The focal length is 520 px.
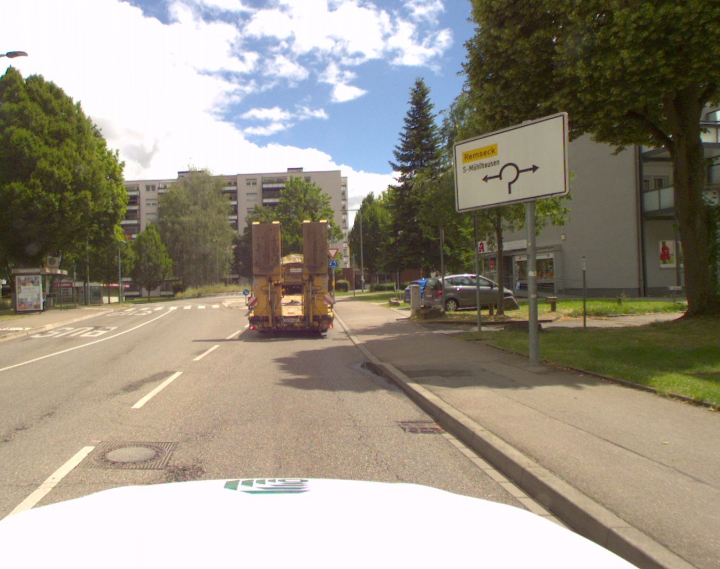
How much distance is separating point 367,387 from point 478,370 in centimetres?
185

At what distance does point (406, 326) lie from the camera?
17773mm

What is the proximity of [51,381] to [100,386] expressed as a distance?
1.07m

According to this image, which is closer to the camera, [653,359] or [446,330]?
[653,359]

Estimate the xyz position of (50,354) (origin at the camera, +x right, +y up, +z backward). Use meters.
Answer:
(-7.18, -1.62, -10.86)

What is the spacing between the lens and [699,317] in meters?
14.2

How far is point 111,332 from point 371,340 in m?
8.78

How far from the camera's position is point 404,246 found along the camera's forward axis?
38.6 m

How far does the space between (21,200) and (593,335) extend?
2590 centimetres

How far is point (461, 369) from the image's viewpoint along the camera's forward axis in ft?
29.1

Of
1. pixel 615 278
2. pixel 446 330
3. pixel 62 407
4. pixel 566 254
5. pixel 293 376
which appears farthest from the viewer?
pixel 566 254

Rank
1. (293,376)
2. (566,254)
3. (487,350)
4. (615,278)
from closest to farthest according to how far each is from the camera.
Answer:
(293,376) → (487,350) → (615,278) → (566,254)

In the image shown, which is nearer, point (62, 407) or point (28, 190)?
point (62, 407)

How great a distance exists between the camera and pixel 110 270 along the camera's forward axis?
42.7 metres

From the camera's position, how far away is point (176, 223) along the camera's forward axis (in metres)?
75.8

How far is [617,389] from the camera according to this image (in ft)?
24.1

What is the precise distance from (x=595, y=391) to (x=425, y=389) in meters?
2.01

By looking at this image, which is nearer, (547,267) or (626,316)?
(626,316)

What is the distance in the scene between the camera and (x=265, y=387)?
781 centimetres

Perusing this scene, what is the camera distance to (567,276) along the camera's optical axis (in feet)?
102

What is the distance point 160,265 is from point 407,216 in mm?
40489

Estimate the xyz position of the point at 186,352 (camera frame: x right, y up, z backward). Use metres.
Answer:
(-4.13, -1.59, -11.65)

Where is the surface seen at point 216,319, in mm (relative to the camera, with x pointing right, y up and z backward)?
(-6705, -1591, -22932)
